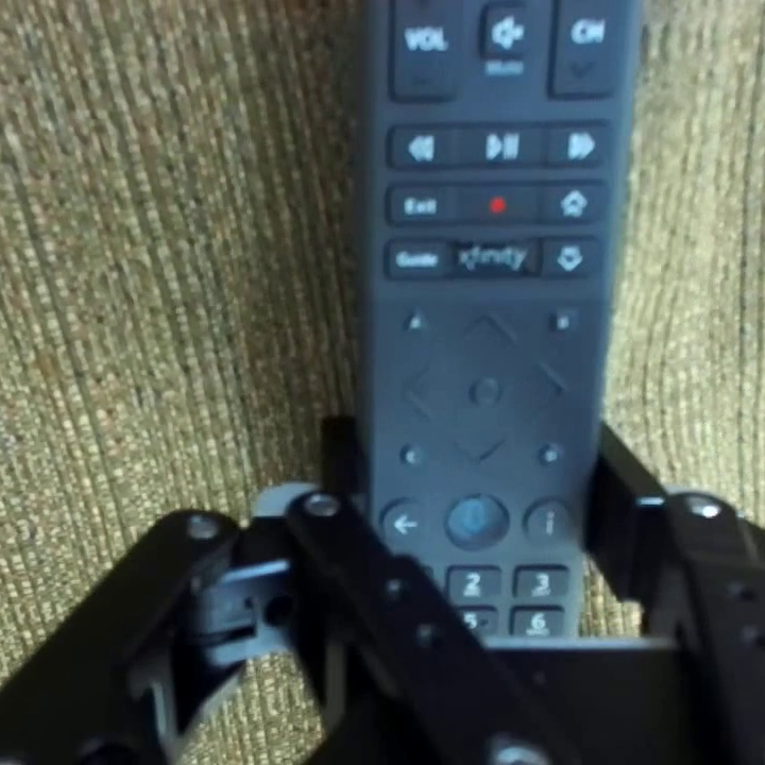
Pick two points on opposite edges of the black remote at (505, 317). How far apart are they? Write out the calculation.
Physical size ≈ 4.4 cm
Edges: (361, 314), (609, 320)
Apparent size = √((609 - 361)² + (320 - 314)²) = 248 px
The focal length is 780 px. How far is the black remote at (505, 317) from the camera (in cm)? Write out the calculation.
Depth = focal length × physical size / apparent size = 780 × 4.4 / 248 = 13.8 cm
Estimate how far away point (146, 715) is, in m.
0.09
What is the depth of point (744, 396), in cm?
18.0
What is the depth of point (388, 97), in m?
0.13
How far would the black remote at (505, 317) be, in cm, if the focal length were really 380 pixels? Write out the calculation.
Depth = focal length × physical size / apparent size = 380 × 4.4 / 248 = 6.7 cm
